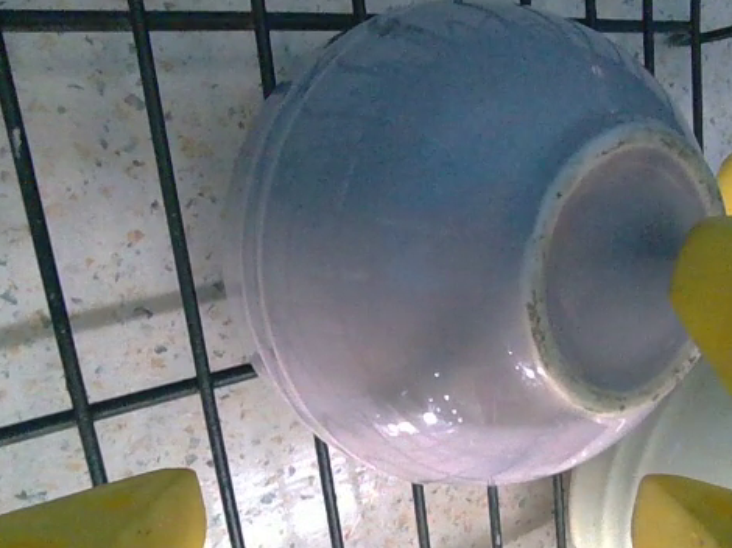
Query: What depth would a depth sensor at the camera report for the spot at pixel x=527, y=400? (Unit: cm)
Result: 9.9 centimeters
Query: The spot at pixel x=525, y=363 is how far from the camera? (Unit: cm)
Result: 9.5 centimeters
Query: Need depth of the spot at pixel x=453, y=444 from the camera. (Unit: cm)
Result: 10.5 centimeters
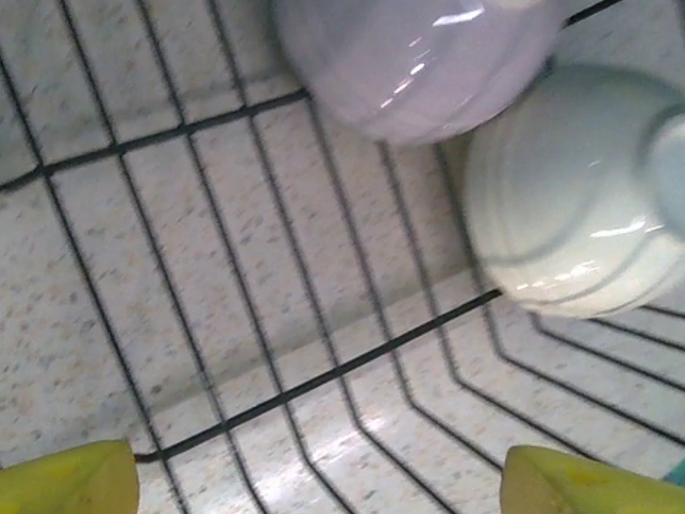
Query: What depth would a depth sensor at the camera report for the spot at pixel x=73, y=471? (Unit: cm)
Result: 7.6 centimeters
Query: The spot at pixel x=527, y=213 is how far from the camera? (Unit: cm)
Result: 22.7 centimeters
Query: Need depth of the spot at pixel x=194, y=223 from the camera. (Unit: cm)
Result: 22.8 centimeters
